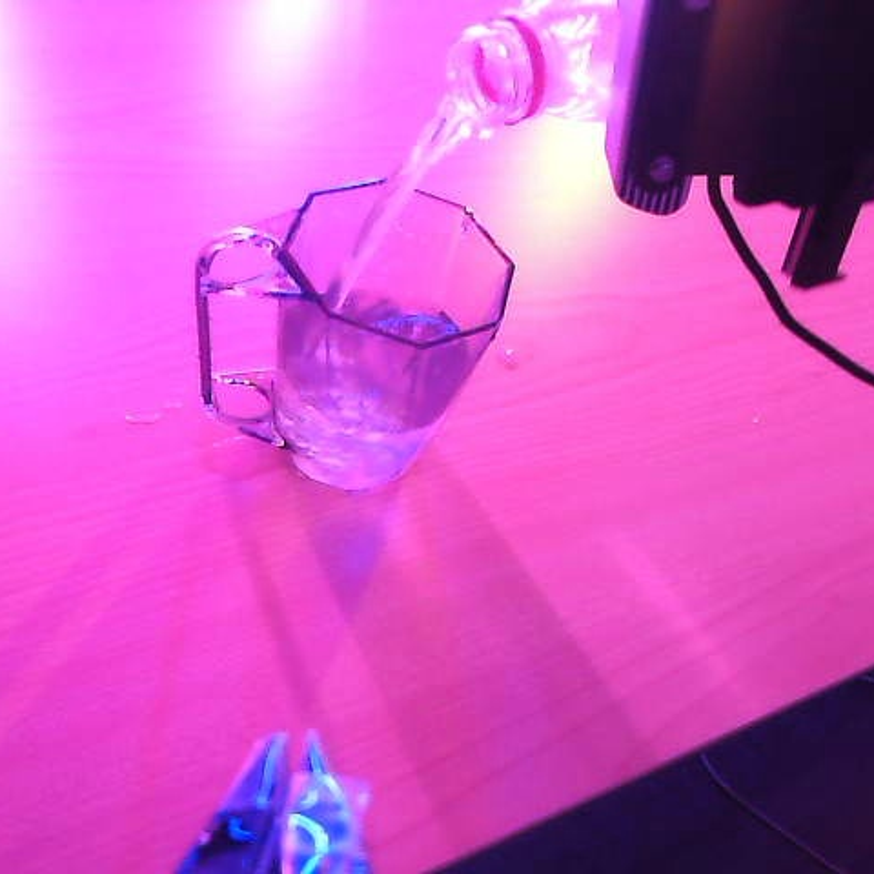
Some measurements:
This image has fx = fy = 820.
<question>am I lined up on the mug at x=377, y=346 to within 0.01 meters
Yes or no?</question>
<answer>No.</answer>
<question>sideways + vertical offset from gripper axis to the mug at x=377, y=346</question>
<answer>You'd move 0.9 centimeters right and 2.5 centimeters down.</answer>
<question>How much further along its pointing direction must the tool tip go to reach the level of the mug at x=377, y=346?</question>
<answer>Around 18.6 centimeters forward.</answer>
